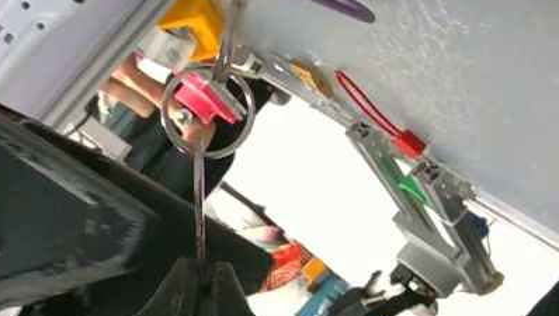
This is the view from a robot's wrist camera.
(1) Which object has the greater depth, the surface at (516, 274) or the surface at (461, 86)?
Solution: surface at (516, 274)
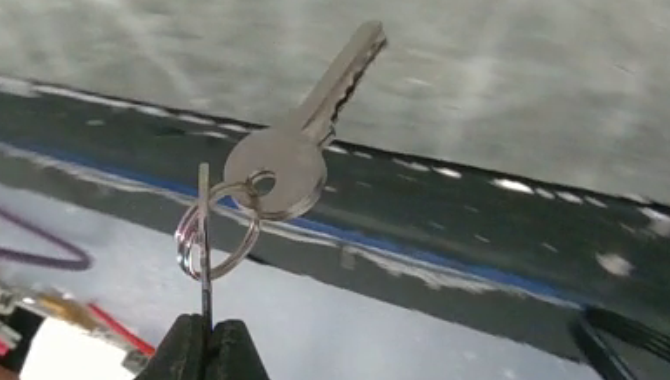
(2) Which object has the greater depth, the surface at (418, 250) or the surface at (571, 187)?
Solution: surface at (418, 250)
